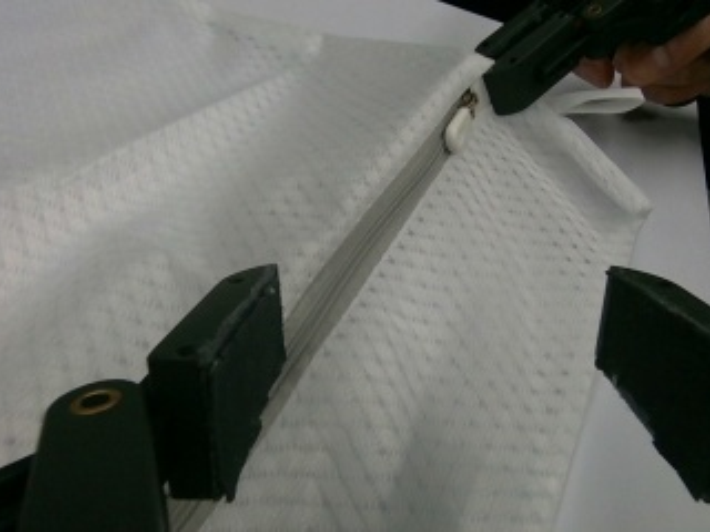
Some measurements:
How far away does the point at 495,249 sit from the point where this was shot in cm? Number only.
18.8
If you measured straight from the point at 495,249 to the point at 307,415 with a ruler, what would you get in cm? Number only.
10.0
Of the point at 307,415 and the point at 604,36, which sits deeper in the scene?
point at 604,36
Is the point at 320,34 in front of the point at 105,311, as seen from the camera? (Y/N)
N
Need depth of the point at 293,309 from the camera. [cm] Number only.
14.4
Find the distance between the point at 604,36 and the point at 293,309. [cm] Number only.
17.8
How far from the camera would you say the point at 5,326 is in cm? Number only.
14.1
